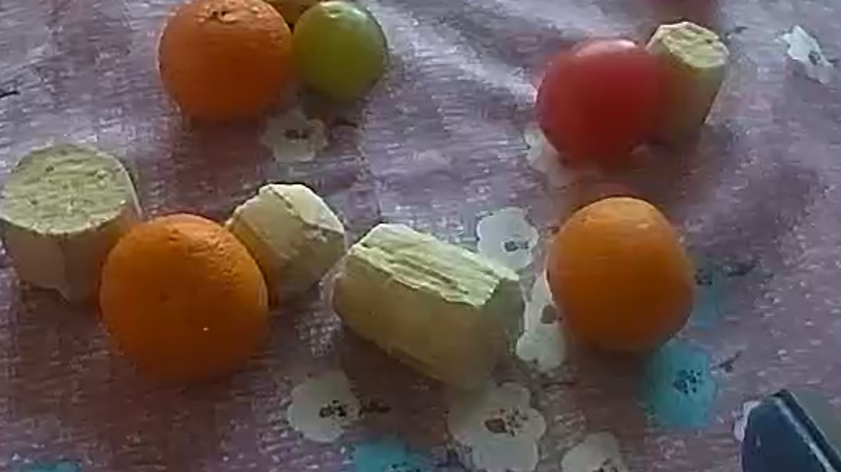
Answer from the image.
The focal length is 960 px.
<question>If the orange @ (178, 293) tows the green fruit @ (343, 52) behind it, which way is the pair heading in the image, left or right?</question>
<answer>left</answer>
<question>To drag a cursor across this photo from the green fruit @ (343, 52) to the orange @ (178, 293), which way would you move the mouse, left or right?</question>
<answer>left</answer>
